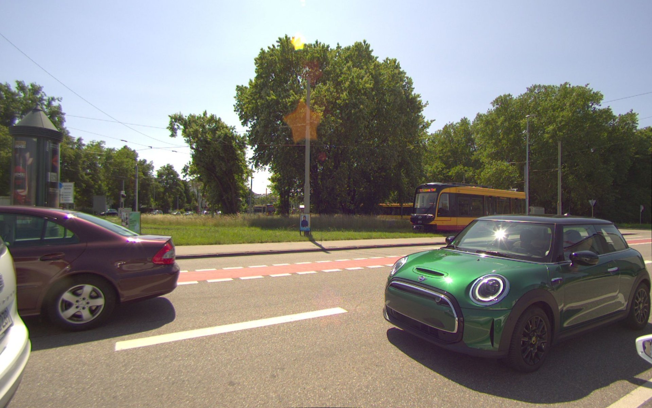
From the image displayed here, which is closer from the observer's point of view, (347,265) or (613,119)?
(347,265)

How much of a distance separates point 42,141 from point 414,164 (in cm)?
3994

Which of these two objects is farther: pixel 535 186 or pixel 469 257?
pixel 535 186

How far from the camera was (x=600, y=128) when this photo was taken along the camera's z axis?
49.0 m

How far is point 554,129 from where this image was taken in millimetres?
49199

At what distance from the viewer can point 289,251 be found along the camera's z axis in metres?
12.9

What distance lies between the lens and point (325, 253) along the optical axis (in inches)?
462

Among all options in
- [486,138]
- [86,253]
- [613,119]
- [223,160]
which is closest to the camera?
[86,253]

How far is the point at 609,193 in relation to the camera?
5145 centimetres

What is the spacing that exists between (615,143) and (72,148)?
9892 centimetres

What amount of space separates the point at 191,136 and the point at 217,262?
33034 millimetres

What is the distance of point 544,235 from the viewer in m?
5.23

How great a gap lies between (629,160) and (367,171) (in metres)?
47.8

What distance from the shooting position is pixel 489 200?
26.1 meters

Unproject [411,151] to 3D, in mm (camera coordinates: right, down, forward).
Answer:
(10153, -6512, 41133)

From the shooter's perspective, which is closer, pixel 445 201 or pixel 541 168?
pixel 445 201

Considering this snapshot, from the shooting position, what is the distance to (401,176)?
43735 millimetres

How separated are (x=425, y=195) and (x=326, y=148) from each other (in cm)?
1586

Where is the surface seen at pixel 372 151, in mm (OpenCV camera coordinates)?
(4613, -5512, 35149)

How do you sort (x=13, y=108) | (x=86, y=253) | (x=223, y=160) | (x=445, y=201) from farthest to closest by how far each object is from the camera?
1. (x=13, y=108)
2. (x=223, y=160)
3. (x=445, y=201)
4. (x=86, y=253)

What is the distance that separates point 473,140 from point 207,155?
64307mm

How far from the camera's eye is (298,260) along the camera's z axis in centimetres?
998

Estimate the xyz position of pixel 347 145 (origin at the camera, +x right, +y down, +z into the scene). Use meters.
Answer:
(1.73, -5.43, 31.03)
